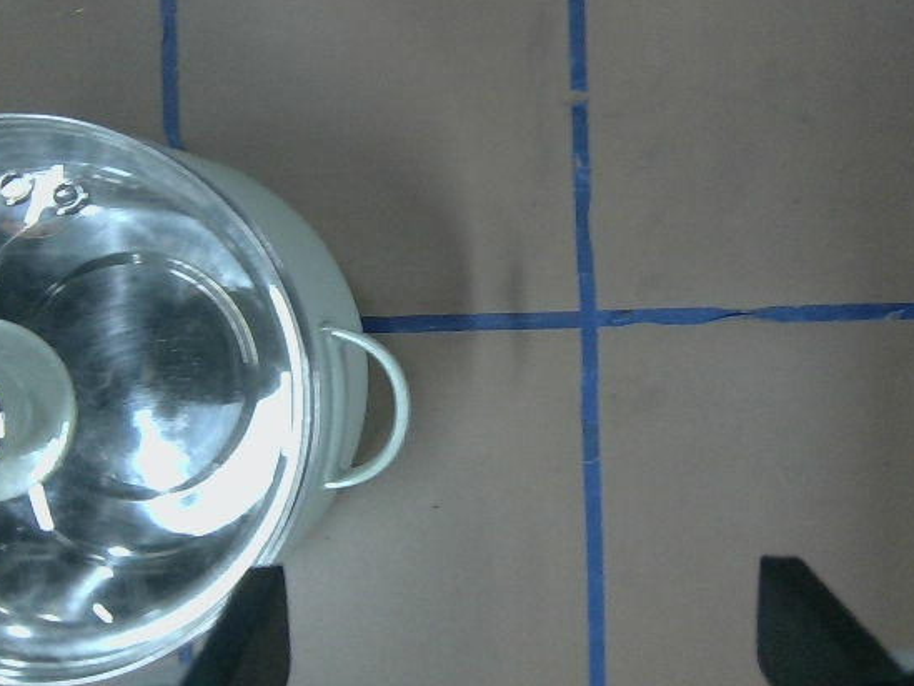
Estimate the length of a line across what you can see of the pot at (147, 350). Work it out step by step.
True size ~ 21.8 cm
Edges: (166, 150), (166, 651)
Size in pixels = 651 - 150 = 501 px
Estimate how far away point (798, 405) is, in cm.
45.2
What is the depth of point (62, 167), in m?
0.343
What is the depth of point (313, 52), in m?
0.458
